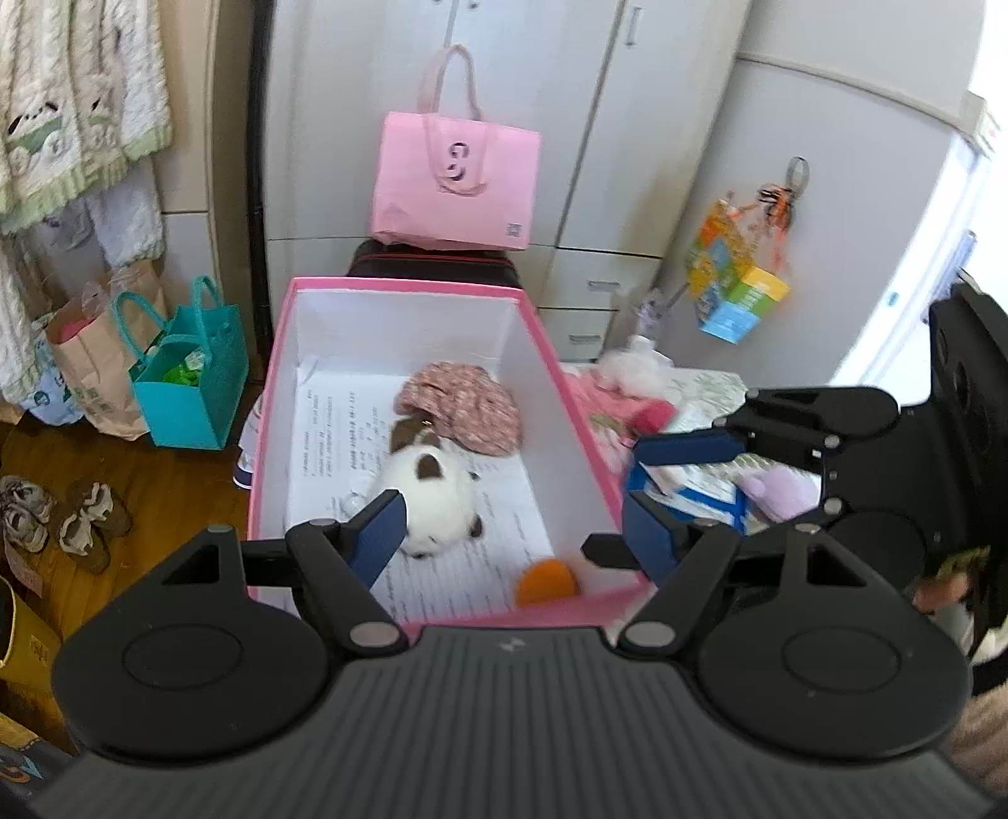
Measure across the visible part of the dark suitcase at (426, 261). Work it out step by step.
Real size ≈ 33.6 cm
Opposite edges: (354, 257), (515, 268)
Size in pixels = √((515 - 354)² + (268 - 257)²) = 161 px
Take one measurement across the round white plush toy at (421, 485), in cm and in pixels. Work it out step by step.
Real size ≈ 7.1 cm
Opposite edges: (400, 448), (454, 541)
Size in pixels = √((454 - 400)² + (541 - 448)²) = 108 px
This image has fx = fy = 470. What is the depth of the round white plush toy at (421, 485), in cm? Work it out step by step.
Distance = focal length × real size / size in pixels = 470 × 7.1 / 108 = 30.9 cm
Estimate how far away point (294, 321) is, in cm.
36.1
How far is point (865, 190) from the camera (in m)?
0.622
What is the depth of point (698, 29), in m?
0.802
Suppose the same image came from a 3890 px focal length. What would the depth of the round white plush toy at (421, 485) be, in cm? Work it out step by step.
Distance = focal length × real size / size in pixels = 3890 × 7.1 / 108 = 255.7 cm
